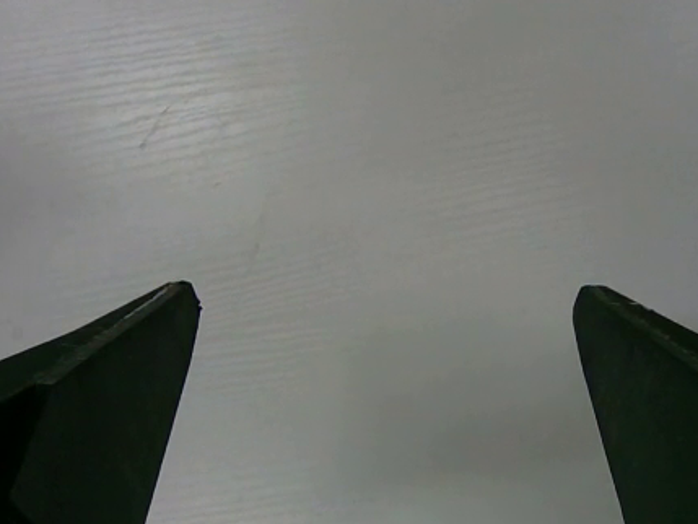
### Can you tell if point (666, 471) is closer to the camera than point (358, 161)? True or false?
True

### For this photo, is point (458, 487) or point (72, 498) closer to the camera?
point (72, 498)

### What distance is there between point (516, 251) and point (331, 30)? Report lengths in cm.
12.5

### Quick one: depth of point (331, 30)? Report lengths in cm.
27.2

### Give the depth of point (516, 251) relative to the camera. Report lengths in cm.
27.4

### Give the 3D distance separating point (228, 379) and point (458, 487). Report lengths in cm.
10.9

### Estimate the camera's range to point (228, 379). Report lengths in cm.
28.2

